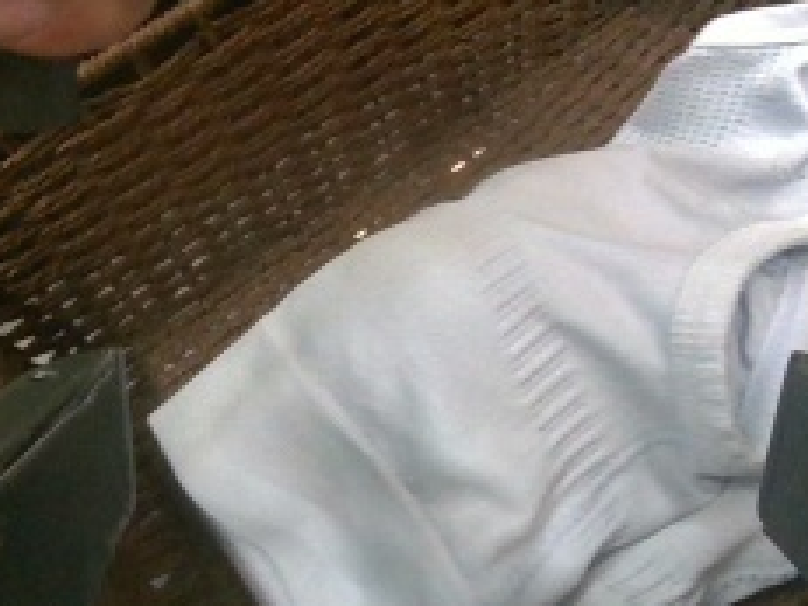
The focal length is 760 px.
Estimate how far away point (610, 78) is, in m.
0.353
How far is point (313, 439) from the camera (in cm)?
22.9
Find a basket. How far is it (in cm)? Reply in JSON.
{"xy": [404, 61], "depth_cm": 31.8}
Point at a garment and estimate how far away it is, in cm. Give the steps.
Location: (487, 411)
Edges: (492, 179), (786, 566)
Size in the image = √((786 - 492)² + (566 - 179)²) = 486 px
Physical size ≈ 13.7 cm
Depth = focal length · physical size / size in the image = 760 · 13.7 / 486 = 21.4 cm
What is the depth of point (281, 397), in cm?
23.7
